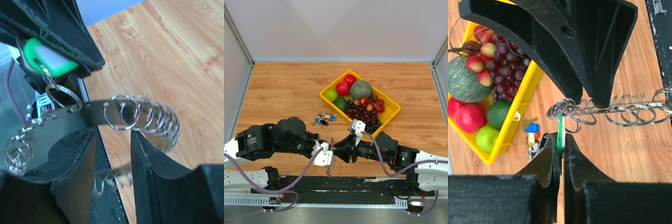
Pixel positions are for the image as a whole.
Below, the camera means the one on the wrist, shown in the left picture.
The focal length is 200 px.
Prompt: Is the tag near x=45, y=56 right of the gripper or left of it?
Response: left

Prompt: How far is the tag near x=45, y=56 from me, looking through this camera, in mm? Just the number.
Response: 99

